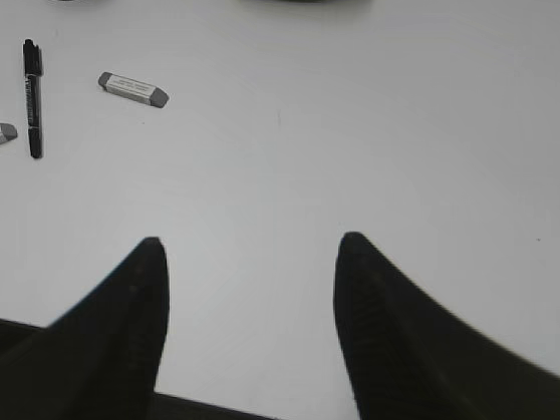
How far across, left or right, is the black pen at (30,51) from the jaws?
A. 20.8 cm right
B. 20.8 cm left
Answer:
B
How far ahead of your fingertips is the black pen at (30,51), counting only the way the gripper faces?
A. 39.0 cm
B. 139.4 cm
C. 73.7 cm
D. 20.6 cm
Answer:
A
